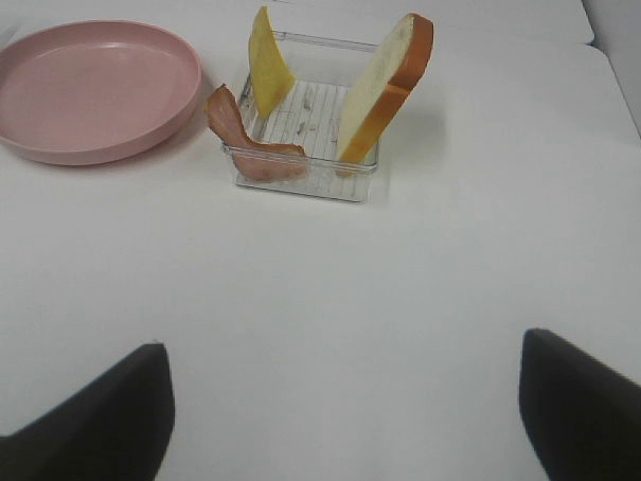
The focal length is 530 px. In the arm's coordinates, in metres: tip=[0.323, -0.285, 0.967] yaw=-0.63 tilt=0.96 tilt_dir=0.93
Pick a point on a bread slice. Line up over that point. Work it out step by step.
Bread slice: at (396, 66)
Going straight down, the gripper lands: below the picture
Error right in the picture ≈ 0.053 m
Error up in the picture ≈ 0.302 m
Picture right, in the arm's axes = (cos(yaw), sin(yaw)) = (cos(-0.63), sin(-0.63)) = (0.808, -0.589)
Picture up, in the arm's axes = (-sin(yaw), cos(yaw)) = (0.589, 0.808)
Move = error right · picture right + error up · picture up = 0.053 · (0.808, -0.589) + 0.302 · (0.589, 0.808) = (0.221, 0.213) m
New position = tip + move = (0.323, -0.285) + (0.221, 0.213) = (0.544, -0.072) m
Length of the move = √(0.221² + 0.213²) = 0.307 m
Already lined up (within 0.02 m)? 0.307 ≥ 0.02, so no
